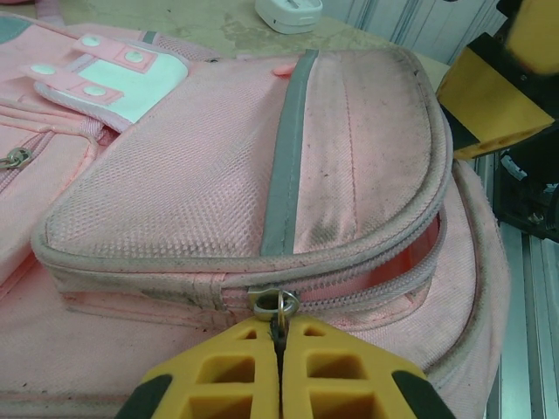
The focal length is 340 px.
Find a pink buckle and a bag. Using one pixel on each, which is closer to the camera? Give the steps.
Pink buckle: pixel (113, 51), depth: about 24.3 cm
Bag: pixel (292, 174), depth: about 12.0 cm
Comparison: 12.0 < 24.3
Closer to the camera: bag
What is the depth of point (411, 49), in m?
0.642
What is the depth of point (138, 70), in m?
0.239
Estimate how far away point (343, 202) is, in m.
0.109
